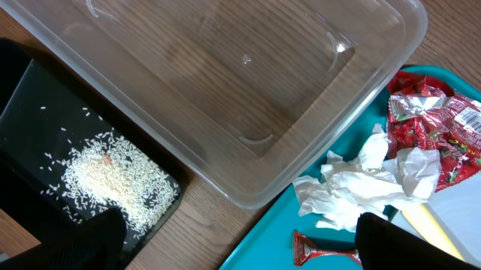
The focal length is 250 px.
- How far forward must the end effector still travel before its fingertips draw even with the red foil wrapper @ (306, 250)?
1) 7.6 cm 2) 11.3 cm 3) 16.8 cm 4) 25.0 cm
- 2)
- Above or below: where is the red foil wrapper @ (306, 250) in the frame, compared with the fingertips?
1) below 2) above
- 1)
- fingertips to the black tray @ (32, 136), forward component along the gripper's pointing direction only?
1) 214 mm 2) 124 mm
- 1)
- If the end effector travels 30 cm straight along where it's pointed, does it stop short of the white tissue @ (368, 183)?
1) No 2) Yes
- 1)
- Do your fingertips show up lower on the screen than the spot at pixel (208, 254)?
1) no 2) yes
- 1)
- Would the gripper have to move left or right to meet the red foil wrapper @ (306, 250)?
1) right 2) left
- 1)
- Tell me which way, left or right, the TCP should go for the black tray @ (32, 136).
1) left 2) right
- 1)
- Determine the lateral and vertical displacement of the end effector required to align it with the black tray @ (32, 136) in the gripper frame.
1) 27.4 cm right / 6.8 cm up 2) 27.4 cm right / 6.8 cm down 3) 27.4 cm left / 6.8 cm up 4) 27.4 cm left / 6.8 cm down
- 4)
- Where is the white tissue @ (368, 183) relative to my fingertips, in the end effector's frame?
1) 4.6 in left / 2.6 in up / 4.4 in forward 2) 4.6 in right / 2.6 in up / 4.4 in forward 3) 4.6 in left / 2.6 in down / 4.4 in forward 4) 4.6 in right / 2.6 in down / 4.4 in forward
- 4)
